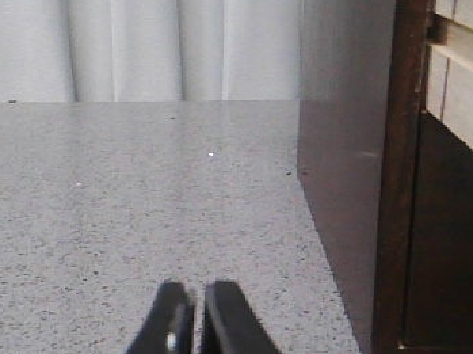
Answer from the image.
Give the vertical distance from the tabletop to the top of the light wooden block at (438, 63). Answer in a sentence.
Measured up from the tabletop, the highest point of the light wooden block at (438, 63) is at 5.4 inches.
